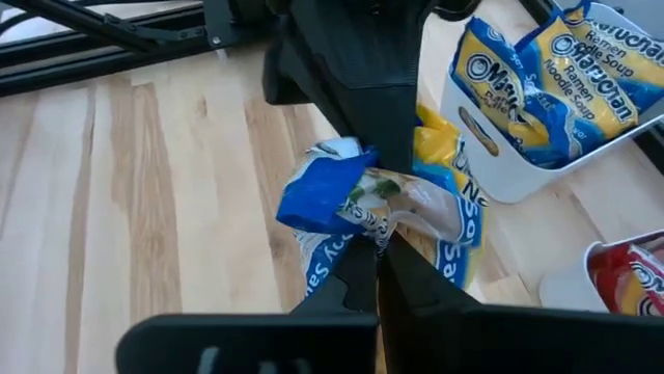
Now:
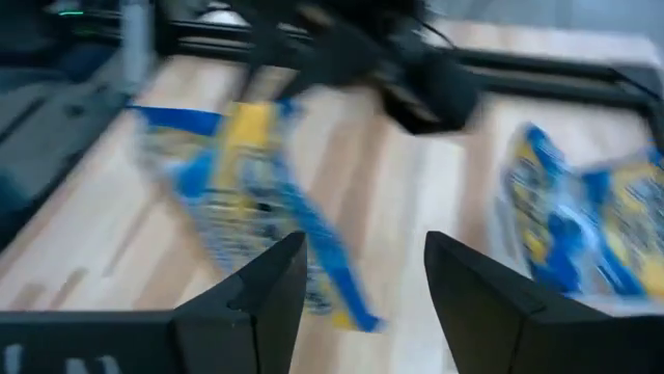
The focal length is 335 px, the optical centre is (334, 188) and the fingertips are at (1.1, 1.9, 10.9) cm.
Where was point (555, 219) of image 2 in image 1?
[532, 99]
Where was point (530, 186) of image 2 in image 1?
[493, 78]
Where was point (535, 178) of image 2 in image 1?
[496, 68]
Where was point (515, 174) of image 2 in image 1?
[472, 73]
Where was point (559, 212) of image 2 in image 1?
[531, 91]
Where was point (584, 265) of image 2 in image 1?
[568, 131]
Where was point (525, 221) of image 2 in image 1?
[500, 115]
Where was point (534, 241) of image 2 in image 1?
[521, 129]
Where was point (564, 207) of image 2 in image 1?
[529, 85]
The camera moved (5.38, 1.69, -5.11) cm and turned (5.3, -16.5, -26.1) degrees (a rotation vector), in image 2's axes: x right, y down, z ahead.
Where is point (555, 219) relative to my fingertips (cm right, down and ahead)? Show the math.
Match in image 1: (532, 99)
Lens distortion: small
Corrected for the turn = (532, 99) rotated by (-5.3, 16.5, 26.1) degrees = (708, 257)
Parallax in x = 708 - 555 = 153 px
Pixels from centre = 708 - 334 = 374 px
Depth = (focal length * move right - pixels from centre * move ahead) / parallax = (335 * 5.38 - 374 * (-5.11)) / 153 = (1802.3 - (-1911.14)) / 153 = 3713.44 / 153 = 24.3 cm
Right of the camera = (x - centre x) * depth / focal length = (555 - 334) * 24.3 / 335 = 16.0 cm
Down from the camera = (y - centre y) * depth / focal length = (219 - 188) * 24.3 / 335 = 2.2 cm
Offset = (right, down, depth) - fingertips = (16.0, 2.2, 24.3) - (1.1, 1.9, 10.9) = (14.9, 0.3, 13.4) cm
Between the fingers? no
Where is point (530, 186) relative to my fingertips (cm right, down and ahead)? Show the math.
Match in image 1: (493, 78)
Lens distortion: small
Corrected for the turn = (493, 78) rotated by (-5.3, 16.5, 26.1) degrees = (662, 211)
Parallax in x = 662 - 530 = 132 px
Pixels from centre = 662 - 334 = 328 px
Depth = (focal length * move right - pixels from centre * move ahead) / parallax = (335 * 5.38 - 328 * (-5.11)) / 132 = (1802.3 - (-1676.08)) / 132 = 3478.38 / 132 = 26.4 cm
Right of the camera: about 15.6 cm
Down from the camera: about -0.2 cm
Offset = (right, down, depth) - fingertips = (15.6, -0.2, 26.4) - (1.1, 1.9, 10.9) = (14.5, -2.1, 15.5) cm
Between the fingers? no
